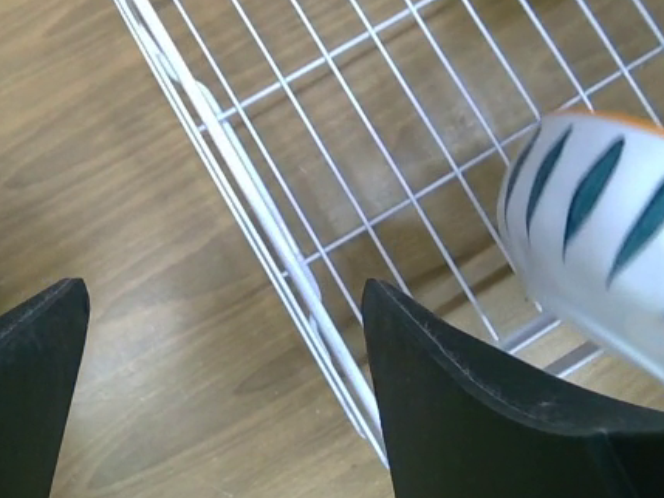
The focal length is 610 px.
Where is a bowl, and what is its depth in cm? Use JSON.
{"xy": [621, 208], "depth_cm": 16.0}
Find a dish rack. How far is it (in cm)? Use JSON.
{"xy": [376, 39], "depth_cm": 35.8}
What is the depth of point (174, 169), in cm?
35.1
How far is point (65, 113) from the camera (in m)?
0.354
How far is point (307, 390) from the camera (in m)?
0.339
